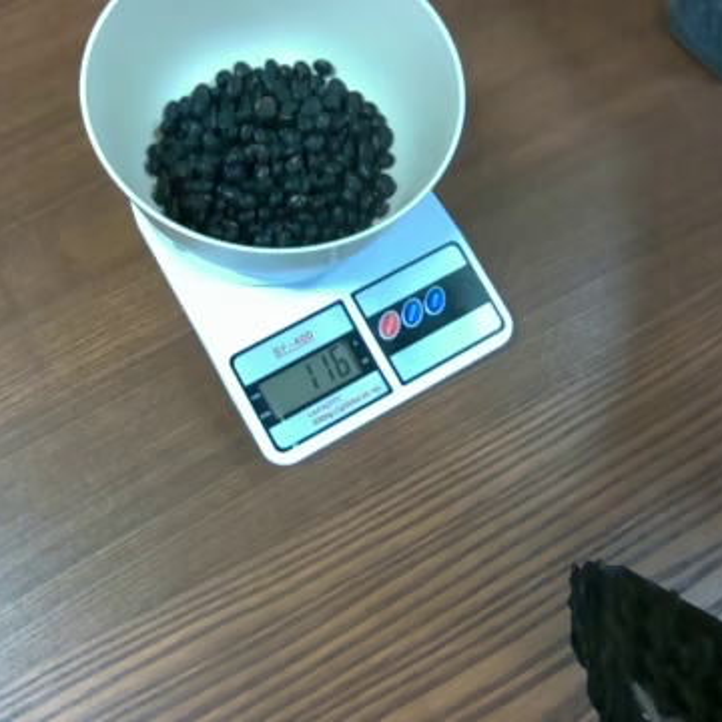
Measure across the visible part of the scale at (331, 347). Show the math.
True size ~ 14.9 cm
Opposite edges: (203, 343), (445, 212)
Apparent size = sqrt((445 - 203)**2 + (343 - 212)**2) = 275 px
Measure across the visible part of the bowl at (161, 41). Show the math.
True size ~ 15.7 cm
Opposite edges: (91, 142), (458, 142)
Apparent size = 458 - 91 = 367 px
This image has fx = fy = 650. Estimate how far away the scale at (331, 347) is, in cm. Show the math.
Depth = focal length * true size / apparent size = 650 * 14.9 / 275 = 35.2 cm
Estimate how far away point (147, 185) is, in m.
0.32
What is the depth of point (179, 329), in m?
0.35
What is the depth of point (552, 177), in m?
0.39
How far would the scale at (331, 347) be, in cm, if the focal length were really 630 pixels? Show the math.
Depth = focal length * true size / apparent size = 630 * 14.9 / 275 = 34.1 cm
